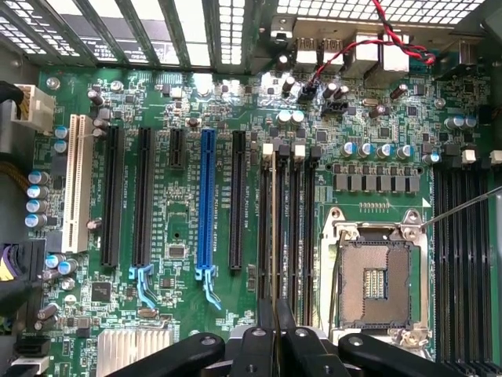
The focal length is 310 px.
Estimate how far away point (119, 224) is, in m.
0.204
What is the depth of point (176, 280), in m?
0.206
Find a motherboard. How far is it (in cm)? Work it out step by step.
Pixel: (182, 181)
Endpoints: (26, 221), (412, 226)
Apparent size = √((412 - 26)² + (226 - 221)²) = 386 px
Actual size ≈ 25.6 cm
Depth = focal length × actual size / apparent size = 310 × 25.6 / 386 = 20.6 cm
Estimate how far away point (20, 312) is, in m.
0.182
